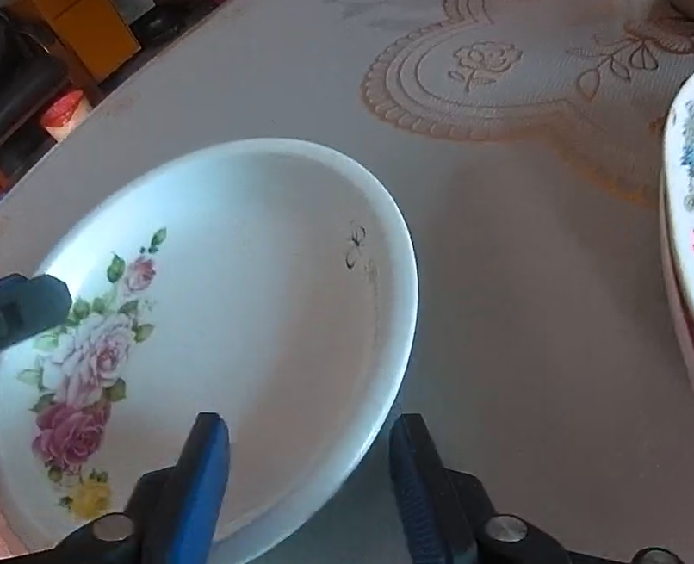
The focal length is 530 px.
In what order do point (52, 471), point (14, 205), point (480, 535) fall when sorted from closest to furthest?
point (480, 535) → point (52, 471) → point (14, 205)

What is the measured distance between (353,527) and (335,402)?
0.032 metres

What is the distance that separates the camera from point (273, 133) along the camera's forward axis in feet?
0.761

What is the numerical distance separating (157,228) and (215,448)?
11.8 centimetres

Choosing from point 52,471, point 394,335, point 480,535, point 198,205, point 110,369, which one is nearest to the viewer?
point 480,535

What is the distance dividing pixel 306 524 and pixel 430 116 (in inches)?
6.26

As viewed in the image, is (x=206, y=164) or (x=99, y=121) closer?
(x=206, y=164)

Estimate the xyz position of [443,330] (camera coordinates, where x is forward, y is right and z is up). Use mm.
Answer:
(147, 27, -13)

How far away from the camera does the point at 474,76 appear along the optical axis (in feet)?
0.704

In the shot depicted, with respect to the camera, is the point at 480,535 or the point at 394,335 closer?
the point at 480,535

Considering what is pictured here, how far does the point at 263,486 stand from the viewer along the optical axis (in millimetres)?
124

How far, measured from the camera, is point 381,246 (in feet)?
0.456

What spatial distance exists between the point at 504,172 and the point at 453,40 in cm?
10.2

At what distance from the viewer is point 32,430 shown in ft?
0.495

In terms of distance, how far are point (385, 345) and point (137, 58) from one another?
9.039 ft

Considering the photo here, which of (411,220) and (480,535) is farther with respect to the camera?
(411,220)

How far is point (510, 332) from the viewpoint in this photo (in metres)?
0.140

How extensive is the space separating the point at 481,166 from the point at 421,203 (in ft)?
0.087

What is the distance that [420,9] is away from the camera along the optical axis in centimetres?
27.1

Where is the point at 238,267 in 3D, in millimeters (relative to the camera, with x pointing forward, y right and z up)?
(178, -37, 5)

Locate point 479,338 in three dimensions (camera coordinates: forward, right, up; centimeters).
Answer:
(14.2, 3.6, -1.5)

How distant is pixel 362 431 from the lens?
107 millimetres

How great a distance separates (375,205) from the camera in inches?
5.68
